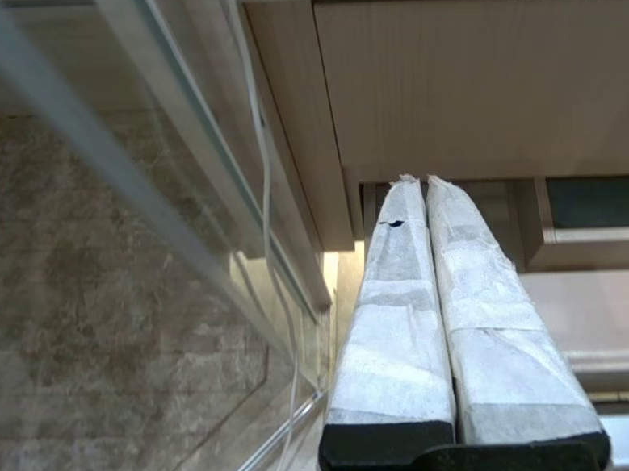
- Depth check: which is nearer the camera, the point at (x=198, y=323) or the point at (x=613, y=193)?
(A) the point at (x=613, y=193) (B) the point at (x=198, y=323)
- A
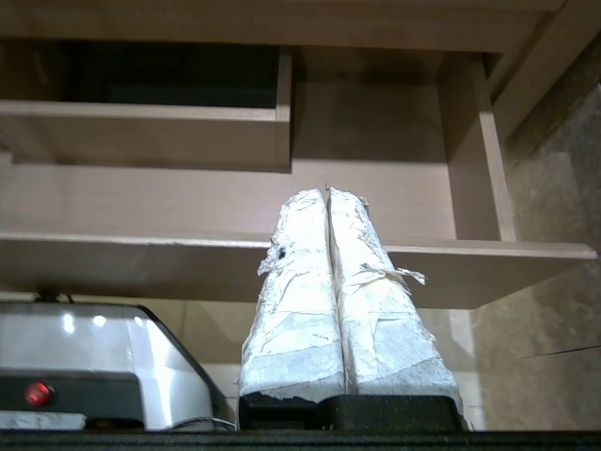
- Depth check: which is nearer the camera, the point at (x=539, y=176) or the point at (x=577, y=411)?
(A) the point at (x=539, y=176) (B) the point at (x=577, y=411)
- B
